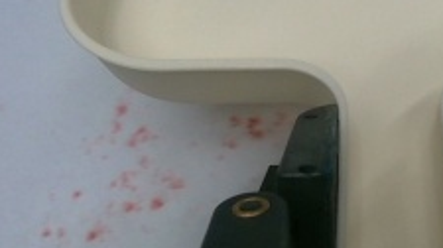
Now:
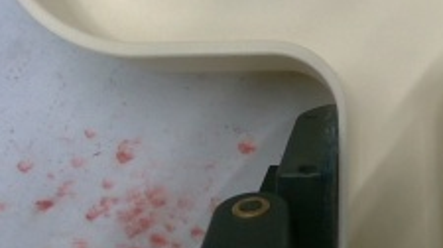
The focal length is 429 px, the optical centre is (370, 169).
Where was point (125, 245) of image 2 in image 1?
hidden
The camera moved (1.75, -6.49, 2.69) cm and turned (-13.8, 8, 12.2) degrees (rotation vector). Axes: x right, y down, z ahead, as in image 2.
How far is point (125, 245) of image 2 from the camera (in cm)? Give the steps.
Match in image 1: hidden, so can't triangulate
Depth ≈ 11.3 cm
